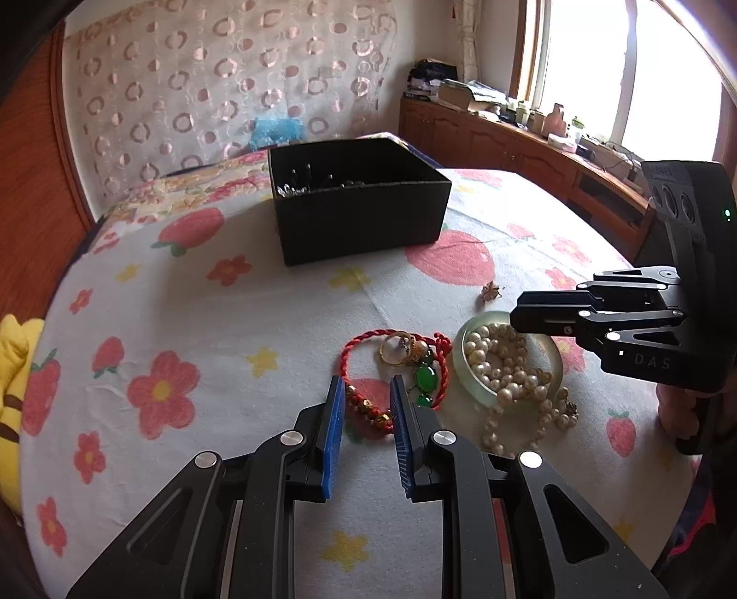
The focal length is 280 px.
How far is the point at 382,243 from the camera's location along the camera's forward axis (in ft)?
0.695

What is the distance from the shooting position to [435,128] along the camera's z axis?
1597 mm

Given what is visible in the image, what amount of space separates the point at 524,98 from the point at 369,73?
1103 millimetres

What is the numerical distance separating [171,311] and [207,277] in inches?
1.54

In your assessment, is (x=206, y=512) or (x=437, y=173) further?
(x=437, y=173)

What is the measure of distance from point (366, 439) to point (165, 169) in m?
2.168

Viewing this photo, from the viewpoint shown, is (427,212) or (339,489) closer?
(339,489)

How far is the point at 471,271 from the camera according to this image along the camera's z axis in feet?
0.683

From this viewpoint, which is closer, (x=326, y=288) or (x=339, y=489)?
(x=339, y=489)

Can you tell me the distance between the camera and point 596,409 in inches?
5.16

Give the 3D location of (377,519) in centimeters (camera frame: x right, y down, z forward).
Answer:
(0.4, 8.9, 9.8)

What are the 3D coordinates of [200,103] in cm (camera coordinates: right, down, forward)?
(-108.3, -135.4, 120.9)

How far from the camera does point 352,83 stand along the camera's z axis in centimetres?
151.9

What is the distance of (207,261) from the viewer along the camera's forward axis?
0.202 m

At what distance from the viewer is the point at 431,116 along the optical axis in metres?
1.586

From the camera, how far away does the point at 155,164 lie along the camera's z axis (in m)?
1.332

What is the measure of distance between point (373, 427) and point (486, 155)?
1.673 metres

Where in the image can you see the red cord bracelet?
[396,369]
